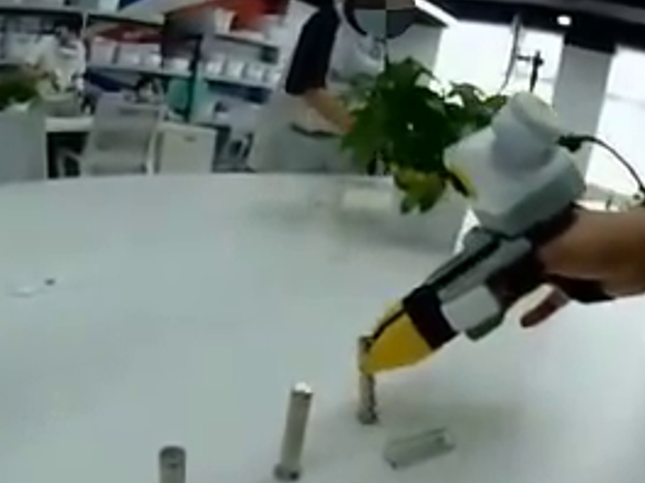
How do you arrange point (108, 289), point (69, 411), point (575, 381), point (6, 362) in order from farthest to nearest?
point (108, 289) → point (575, 381) → point (6, 362) → point (69, 411)

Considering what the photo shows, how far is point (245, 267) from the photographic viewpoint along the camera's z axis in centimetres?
63.0

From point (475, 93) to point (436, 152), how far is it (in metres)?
0.14

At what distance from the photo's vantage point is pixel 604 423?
1.222 feet

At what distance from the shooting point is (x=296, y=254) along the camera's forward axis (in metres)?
0.71

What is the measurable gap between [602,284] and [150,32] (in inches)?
205.26

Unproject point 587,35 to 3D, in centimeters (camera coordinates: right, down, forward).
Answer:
(263.7, -224.2, 453.4)

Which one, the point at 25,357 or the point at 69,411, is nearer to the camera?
the point at 69,411

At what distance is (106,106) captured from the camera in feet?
9.12

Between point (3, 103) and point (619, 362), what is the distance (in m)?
3.81

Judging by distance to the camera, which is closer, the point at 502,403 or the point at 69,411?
the point at 69,411

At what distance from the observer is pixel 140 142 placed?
2974 millimetres

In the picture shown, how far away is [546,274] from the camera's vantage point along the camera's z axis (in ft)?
0.95

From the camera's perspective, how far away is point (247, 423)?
1.033ft

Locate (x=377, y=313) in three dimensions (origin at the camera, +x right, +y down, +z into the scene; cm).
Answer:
(5.8, 7.6, 54.3)

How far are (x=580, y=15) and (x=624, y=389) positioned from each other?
5341 millimetres

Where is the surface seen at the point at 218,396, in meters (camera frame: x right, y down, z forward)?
(-0.073, 0.105, 0.339)

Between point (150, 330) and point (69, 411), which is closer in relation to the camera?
point (69, 411)

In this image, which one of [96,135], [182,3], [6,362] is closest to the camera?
[6,362]

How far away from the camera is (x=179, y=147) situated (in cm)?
320.3

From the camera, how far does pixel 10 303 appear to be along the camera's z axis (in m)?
0.42

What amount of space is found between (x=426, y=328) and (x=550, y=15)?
5.58m

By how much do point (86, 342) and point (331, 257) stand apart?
1.347ft
